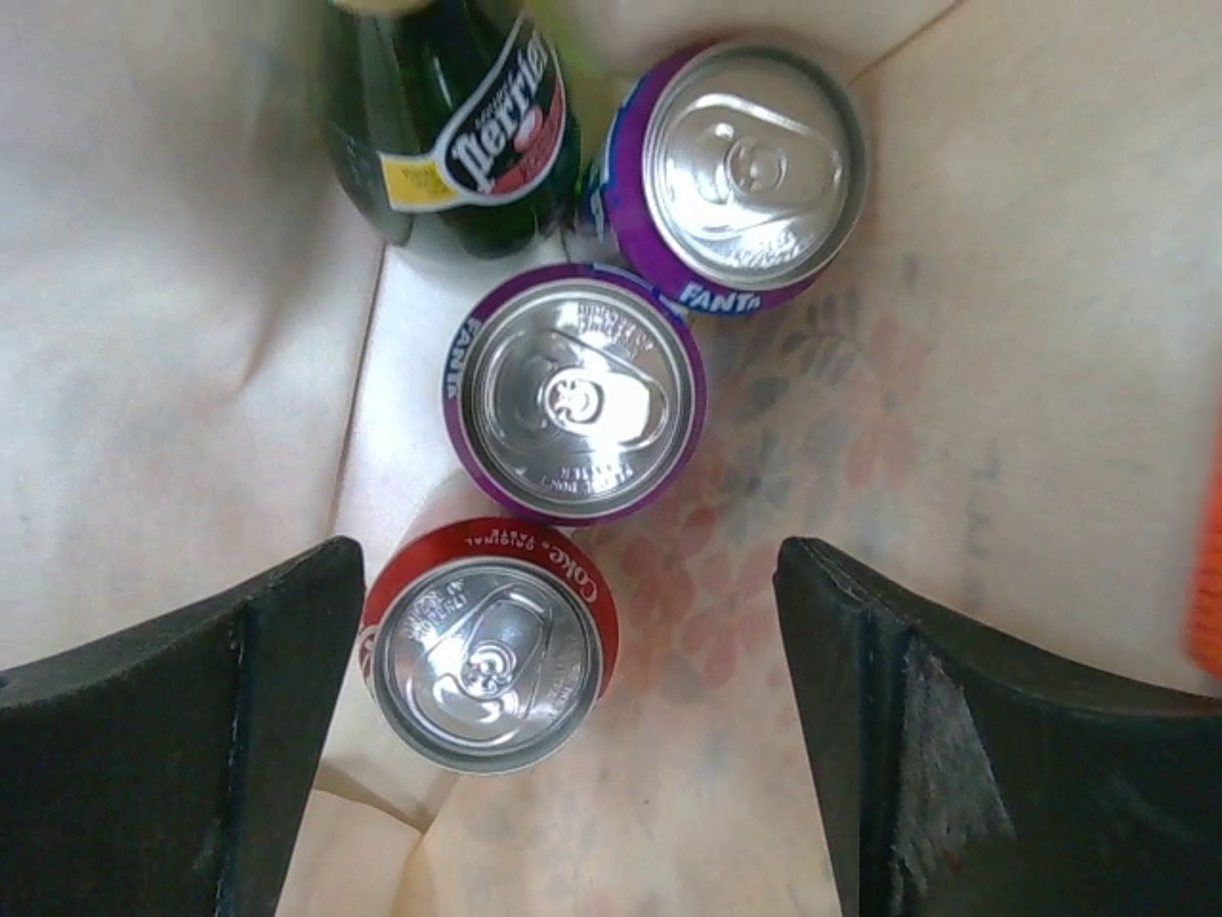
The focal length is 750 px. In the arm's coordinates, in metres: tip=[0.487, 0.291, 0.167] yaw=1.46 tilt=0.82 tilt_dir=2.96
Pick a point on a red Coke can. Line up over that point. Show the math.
Red Coke can: at (487, 650)
Where the gripper would land: (565, 528)
Offset right in the picture ~ -0.019 m
Offset up in the picture ~ -0.029 m
Picture right, in the arm's axes = (cos(yaw), sin(yaw)) = (cos(1.46), sin(1.46)) = (0.111, 0.994)
Picture up, in the arm's axes = (-sin(yaw), cos(yaw)) = (-0.994, 0.111)
Move = offset right * picture right + offset up * picture up = -0.019 * (0.111, 0.994) + (-0.029) * (-0.994, 0.111) = (0.027, -0.022) m
New position = tip + move = (0.487, 0.291) + (0.027, -0.022) = (0.514, 0.269) m
Length of the move = sqrt(0.027**2 + (-0.022)**2) = 0.035 m
Lined up already (within 0.02 m)? 0.035 >= 0.02, so no
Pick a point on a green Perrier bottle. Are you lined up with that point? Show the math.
Green Perrier bottle: at (459, 134)
Where the gripper would land: (565, 528)
Offset right in the picture ~ -0.023 m
Offset up in the picture ~ 0.083 m
Picture right, in the arm's axes = (cos(yaw), sin(yaw)) = (cos(1.46), sin(1.46)) = (0.111, 0.994)
Picture up, in the arm's axes = (-sin(yaw), cos(yaw)) = (-0.994, 0.111)
Move = offset right * picture right + offset up * picture up = -0.023 * (0.111, 0.994) + 0.083 * (-0.994, 0.111) = (-0.085, -0.014) m
New position = tip + move = (0.487, 0.291) + (-0.085, -0.014) = (0.402, 0.277) m
Length of the move = sqrt((-0.085)**2 + (-0.014)**2) = 0.086 m
Lined up (within 0.02 m)? 0.086 >= 0.02, so no
